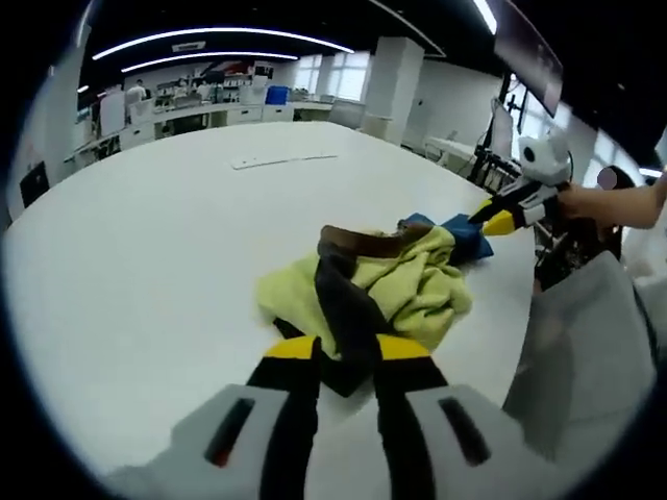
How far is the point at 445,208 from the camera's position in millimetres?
445

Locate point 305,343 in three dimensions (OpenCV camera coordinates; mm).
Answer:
(-19, 50, 102)

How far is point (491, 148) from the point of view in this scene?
2.243ft

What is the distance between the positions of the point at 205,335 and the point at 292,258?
5.03 inches

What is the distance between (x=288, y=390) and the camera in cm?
6.7

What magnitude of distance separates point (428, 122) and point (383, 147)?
4.787 m

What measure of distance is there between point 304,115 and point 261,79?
1153 millimetres

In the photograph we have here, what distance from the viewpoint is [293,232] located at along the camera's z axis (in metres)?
0.283

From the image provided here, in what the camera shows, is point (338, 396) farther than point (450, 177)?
No

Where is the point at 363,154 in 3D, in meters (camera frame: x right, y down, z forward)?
(0.064, -0.288, 0.668)

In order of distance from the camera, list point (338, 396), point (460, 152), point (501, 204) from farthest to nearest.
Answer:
point (460, 152) → point (501, 204) → point (338, 396)

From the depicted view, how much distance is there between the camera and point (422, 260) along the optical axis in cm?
19.3

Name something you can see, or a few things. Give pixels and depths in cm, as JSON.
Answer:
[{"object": "white table", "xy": [156, 250], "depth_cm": 20.4}, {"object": "garment", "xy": [391, 279], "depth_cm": 17.6}]

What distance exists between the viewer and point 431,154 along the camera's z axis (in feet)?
9.647

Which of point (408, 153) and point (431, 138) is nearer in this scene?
point (408, 153)

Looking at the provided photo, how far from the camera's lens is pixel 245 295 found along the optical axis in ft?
0.631

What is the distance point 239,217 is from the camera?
289 millimetres

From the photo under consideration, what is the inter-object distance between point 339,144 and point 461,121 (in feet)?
15.828
